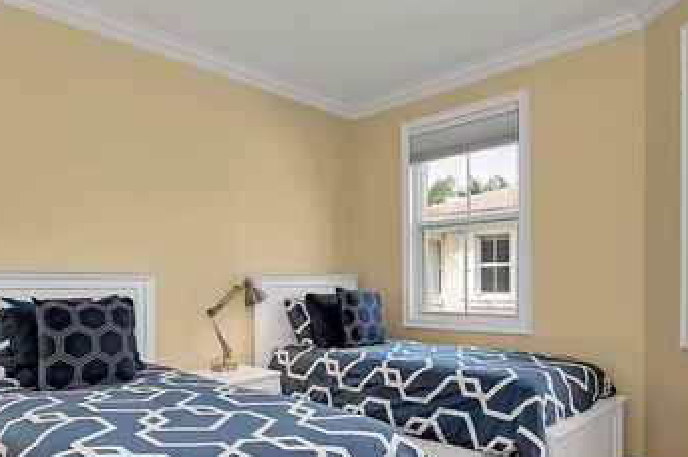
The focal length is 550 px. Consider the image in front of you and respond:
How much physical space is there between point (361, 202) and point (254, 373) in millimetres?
1999

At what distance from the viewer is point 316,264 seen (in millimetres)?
4381

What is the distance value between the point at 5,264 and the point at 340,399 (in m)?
1.92

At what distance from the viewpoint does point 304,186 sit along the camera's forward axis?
4.36 metres

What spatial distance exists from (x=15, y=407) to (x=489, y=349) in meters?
2.84

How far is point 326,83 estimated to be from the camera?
4311 millimetres

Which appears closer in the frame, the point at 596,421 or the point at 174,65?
the point at 596,421

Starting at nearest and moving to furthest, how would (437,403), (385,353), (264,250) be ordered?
(437,403) < (385,353) < (264,250)

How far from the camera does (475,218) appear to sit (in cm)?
406

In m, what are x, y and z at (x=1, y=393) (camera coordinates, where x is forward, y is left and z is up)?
(2.02, 1.37, -0.66)

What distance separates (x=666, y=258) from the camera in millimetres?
3077

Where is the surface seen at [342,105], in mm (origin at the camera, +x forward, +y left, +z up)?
(4719, 37, 975)

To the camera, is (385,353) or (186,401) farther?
(385,353)

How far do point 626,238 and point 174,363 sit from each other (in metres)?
2.76

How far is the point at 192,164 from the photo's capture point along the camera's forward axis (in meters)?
3.55

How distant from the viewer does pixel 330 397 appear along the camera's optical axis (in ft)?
10.4

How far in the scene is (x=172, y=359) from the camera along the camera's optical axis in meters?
3.25

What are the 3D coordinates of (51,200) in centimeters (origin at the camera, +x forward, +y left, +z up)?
(281, 155, 14)

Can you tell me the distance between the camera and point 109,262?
3025mm

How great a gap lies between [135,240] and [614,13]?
3.01m

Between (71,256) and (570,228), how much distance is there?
2.92 metres

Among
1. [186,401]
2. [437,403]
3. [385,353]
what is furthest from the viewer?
[385,353]

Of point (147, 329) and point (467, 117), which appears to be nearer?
point (147, 329)
